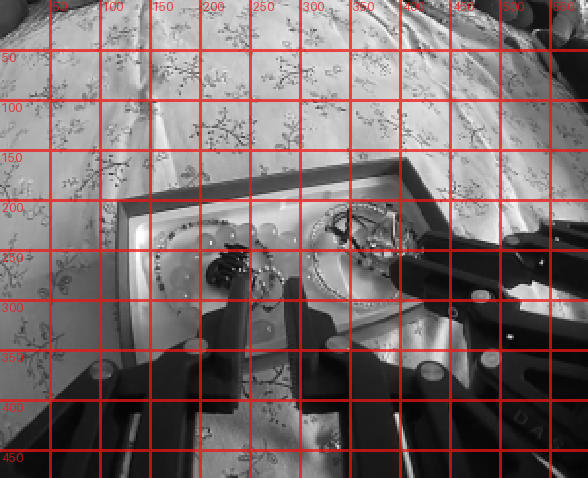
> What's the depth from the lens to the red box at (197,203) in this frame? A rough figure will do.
162 mm
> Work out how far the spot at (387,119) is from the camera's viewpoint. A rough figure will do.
278 mm
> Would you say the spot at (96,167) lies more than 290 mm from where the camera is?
no
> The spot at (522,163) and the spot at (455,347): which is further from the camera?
the spot at (522,163)
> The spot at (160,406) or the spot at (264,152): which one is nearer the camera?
the spot at (160,406)
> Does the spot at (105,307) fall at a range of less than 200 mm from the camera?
yes
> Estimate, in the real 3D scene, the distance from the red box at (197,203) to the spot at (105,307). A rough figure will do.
87 mm
